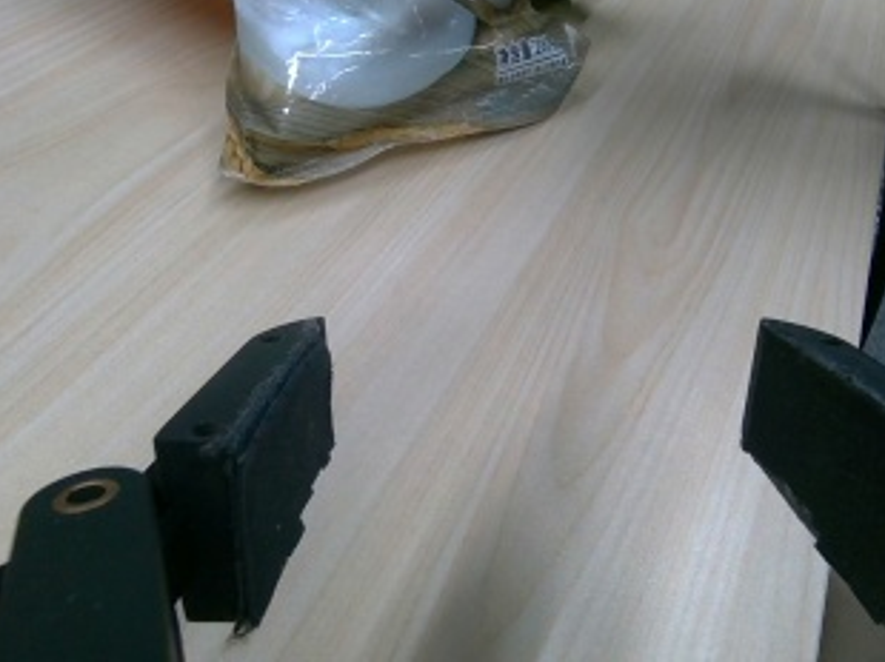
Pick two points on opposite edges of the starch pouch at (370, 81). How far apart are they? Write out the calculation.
Actual size: about 12.4 cm
Edges: (229, 81), (572, 81)
Size in pixels = 572 - 229 = 343 px
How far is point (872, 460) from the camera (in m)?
0.07
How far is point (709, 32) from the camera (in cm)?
29.9
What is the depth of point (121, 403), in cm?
15.3
